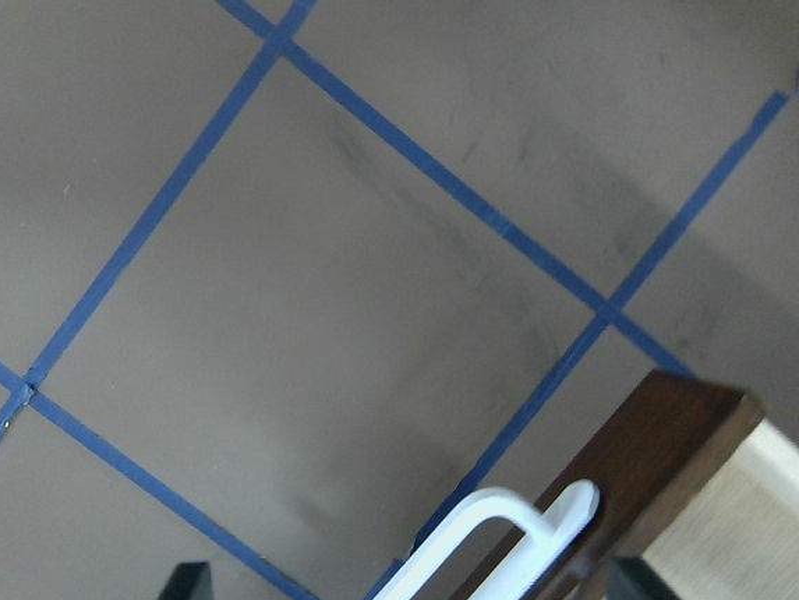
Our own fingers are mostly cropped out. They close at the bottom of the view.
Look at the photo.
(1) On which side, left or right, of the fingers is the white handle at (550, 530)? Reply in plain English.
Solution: To reach the white handle at (550, 530), the hand has to go right.
